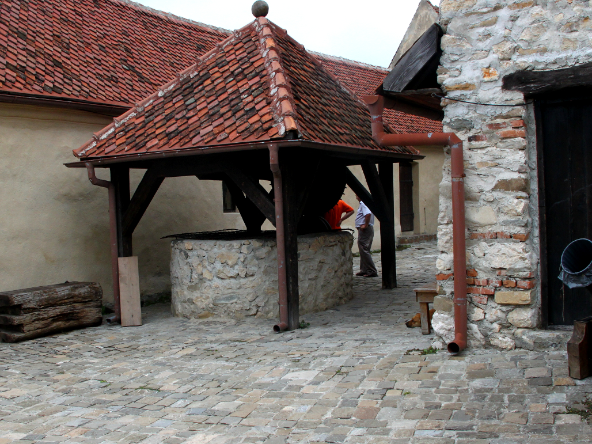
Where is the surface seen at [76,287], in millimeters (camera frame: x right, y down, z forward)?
(-2737, 818, 7633)

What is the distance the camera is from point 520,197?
16.5 ft

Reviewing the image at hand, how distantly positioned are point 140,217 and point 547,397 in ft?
17.4

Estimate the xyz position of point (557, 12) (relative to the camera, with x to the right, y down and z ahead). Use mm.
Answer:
(1991, -1602, 4865)

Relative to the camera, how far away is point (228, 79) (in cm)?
756

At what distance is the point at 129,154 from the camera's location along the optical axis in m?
7.05

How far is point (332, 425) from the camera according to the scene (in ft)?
13.4

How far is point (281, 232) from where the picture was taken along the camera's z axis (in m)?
6.73

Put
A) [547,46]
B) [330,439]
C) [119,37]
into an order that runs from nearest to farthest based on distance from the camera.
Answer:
[330,439]
[547,46]
[119,37]

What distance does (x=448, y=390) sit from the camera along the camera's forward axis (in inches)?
176

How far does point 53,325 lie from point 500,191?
208 inches

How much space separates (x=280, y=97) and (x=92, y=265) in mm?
3824

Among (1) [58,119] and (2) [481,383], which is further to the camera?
(1) [58,119]

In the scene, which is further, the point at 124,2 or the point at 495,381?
the point at 124,2

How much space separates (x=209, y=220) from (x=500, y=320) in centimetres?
644

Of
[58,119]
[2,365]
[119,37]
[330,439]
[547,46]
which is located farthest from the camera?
[119,37]

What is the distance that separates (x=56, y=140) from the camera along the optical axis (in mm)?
8159

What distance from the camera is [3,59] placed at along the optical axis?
7866 mm

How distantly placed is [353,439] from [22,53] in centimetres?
700

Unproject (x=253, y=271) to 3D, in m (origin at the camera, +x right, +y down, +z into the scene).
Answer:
(-0.51, 0.59, 7.45)

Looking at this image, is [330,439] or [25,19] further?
[25,19]

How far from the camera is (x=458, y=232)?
202 inches

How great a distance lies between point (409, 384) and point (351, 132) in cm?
370
